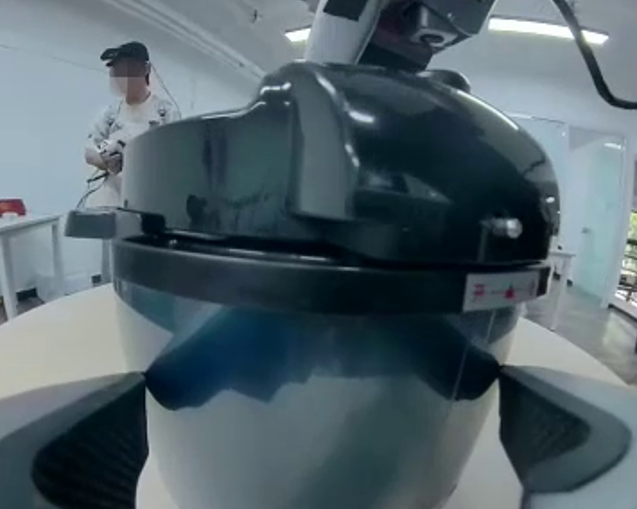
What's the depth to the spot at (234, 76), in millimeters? 3741 mm, roughly.
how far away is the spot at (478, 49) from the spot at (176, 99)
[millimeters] It's about 4171 mm.
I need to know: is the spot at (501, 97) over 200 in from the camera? No.
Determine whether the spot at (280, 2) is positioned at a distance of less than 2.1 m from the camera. No.
